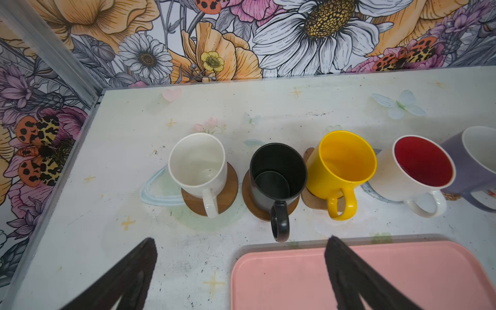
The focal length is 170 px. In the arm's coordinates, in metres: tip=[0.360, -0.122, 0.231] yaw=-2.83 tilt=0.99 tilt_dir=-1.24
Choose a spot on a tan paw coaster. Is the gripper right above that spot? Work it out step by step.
Tan paw coaster: at (312, 197)
Going straight down, the gripper lands at: (248, 253)
Offset right in the image ≈ 0.120 m
Offset up in the image ≈ 0.083 m
Image right, in the arm's axes = (cos(yaw), sin(yaw)) = (cos(-2.83), sin(-2.83)) = (-0.952, -0.307)
Image up, in the arm's axes = (-sin(yaw), cos(yaw)) = (0.307, -0.952)
Move = offset right × image right + offset up × image up = 0.120 × (-0.952, -0.307) + 0.083 × (0.307, -0.952) = (-0.089, -0.116) m
Target = tip + move = (0.360, -0.122) + (-0.089, -0.116) = (0.271, -0.238) m
Distance to move = √((-0.089)² + (-0.116)²) = 0.146 m
Lined up (within 0.02 m)? 0.146 ≥ 0.02, so no
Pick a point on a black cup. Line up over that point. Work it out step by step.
Black cup: at (278, 171)
Going straight down, the gripper lands at: (248, 253)
Offset right in the image ≈ 0.059 m
Offset up in the image ≈ 0.125 m
Image right, in the arm's axes = (cos(yaw), sin(yaw)) = (cos(-2.83), sin(-2.83)) = (-0.952, -0.307)
Image up, in the arm's axes = (-sin(yaw), cos(yaw)) = (0.307, -0.952)
Move = offset right × image right + offset up × image up = 0.059 × (-0.952, -0.307) + 0.125 × (0.307, -0.952) = (-0.018, -0.137) m
Target = tip + move = (0.360, -0.122) + (-0.018, -0.137) = (0.342, -0.259) m
Distance to move = √((-0.018)² + (-0.137)²) = 0.138 m
Lined up already (within 0.02 m)? 0.138 ≥ 0.02, so no
